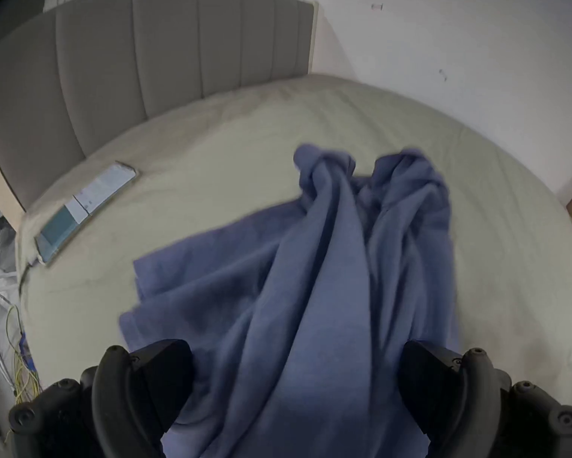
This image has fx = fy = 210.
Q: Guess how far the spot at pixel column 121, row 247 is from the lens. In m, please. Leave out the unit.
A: 0.151
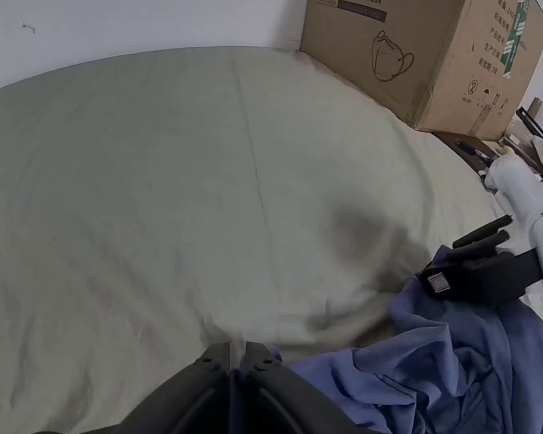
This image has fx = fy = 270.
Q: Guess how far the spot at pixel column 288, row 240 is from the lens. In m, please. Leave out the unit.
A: 0.256
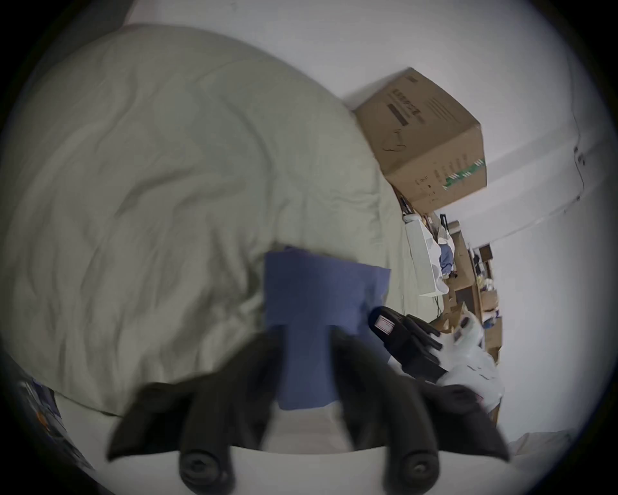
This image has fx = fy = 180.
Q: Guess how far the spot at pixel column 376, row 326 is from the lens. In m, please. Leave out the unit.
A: 0.209
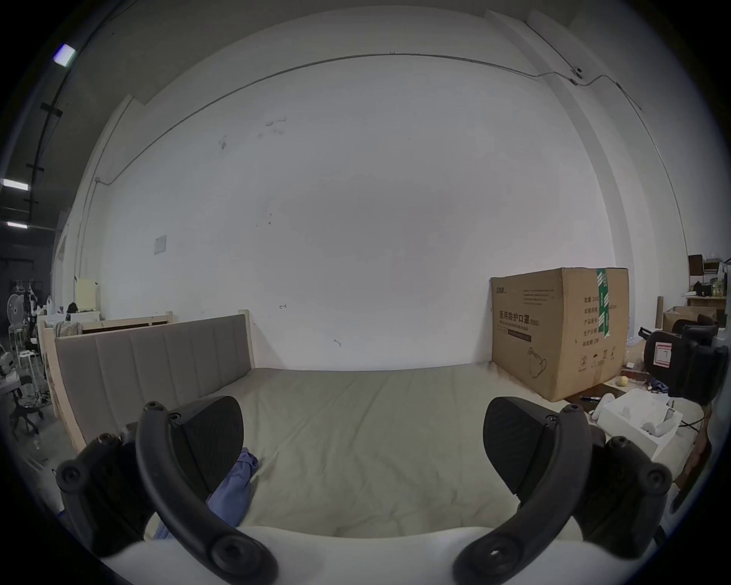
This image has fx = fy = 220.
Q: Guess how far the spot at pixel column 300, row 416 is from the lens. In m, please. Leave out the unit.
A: 0.692
